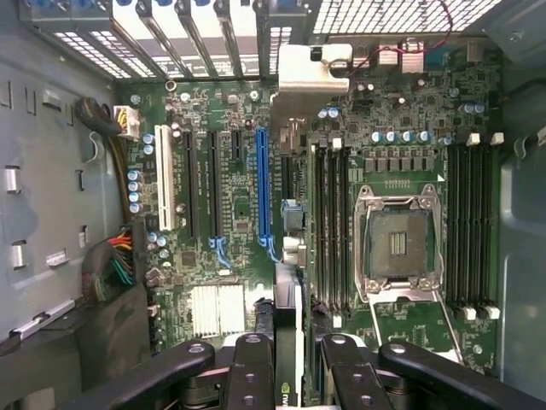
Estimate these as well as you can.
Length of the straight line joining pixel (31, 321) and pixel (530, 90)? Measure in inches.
approx 14.3 inches

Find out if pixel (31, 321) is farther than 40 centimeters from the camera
no

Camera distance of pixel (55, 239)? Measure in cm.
Around 20.0 centimeters.

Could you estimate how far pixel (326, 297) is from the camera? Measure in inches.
It's 11.6 inches away.

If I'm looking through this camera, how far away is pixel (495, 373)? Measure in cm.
Depth: 30.0 centimeters.

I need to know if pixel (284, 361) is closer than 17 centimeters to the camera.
yes

